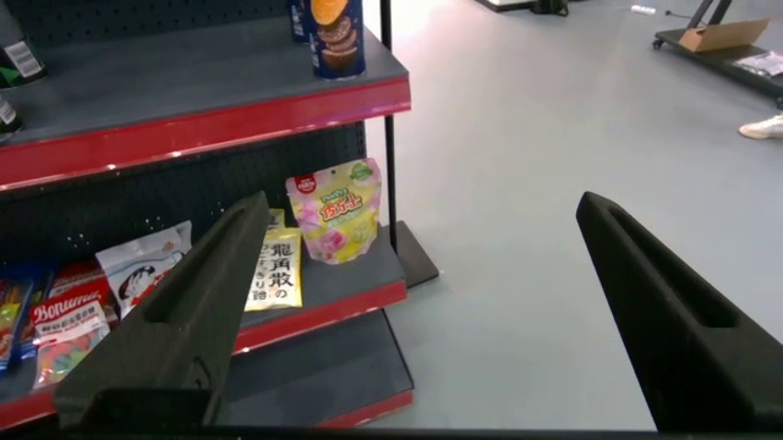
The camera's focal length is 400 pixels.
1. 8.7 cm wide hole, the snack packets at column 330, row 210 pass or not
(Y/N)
N
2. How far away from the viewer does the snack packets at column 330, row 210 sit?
That's 75.0 cm.
